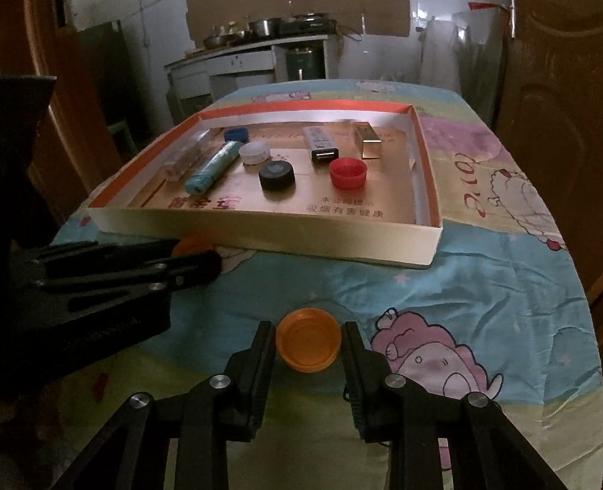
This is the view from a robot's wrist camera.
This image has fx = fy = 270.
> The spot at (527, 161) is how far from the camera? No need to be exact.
575 millimeters
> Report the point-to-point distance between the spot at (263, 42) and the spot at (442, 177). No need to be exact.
1638 millimeters
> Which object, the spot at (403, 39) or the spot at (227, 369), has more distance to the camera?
the spot at (403, 39)
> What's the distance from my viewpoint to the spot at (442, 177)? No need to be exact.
219 millimeters
